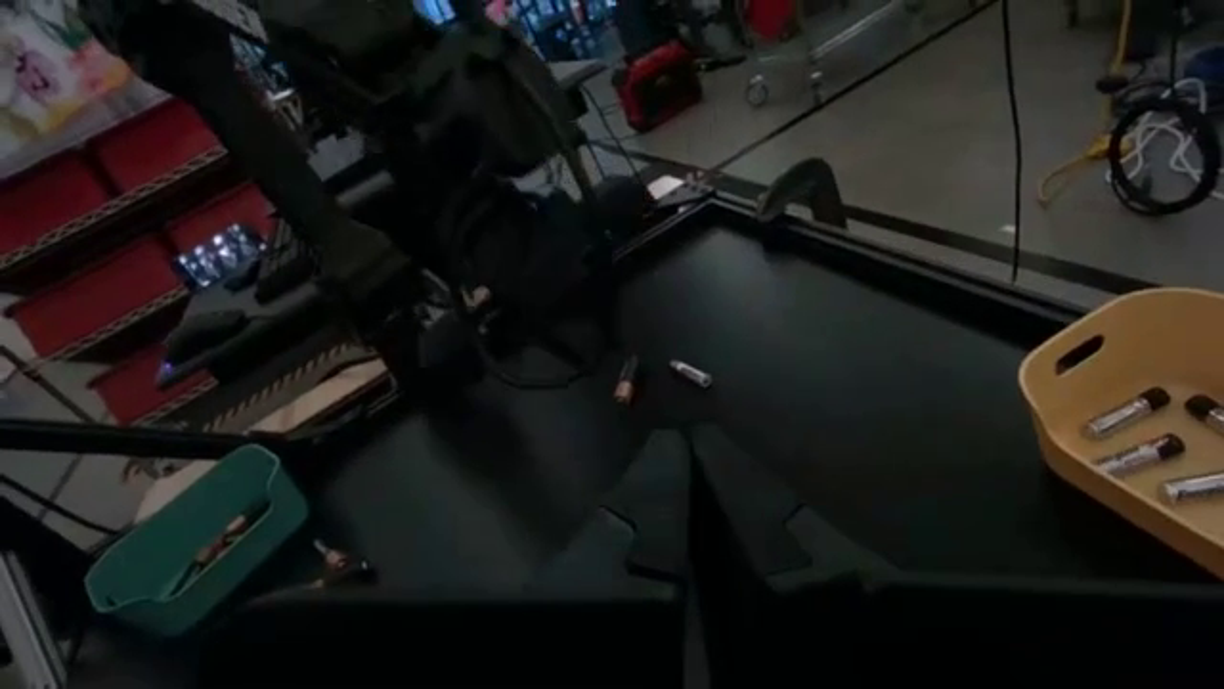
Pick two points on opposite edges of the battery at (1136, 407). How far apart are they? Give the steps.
Real size ≈ 4.7 cm
Opposite edges: (1086, 435), (1165, 392)
Size in the image = sqrt((1165 - 1086)^2 + (435 - 392)^2) = 90 px
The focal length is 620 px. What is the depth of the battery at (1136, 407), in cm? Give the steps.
Depth = focal length * real size / size in the image = 620 * 4.7 / 90 = 32.4 cm
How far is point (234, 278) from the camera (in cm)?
107.7
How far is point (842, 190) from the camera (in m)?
2.335
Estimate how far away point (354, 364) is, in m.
0.778
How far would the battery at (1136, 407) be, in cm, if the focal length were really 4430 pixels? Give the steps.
Depth = focal length * real size / size in the image = 4430 * 4.7 / 90 = 231.3 cm
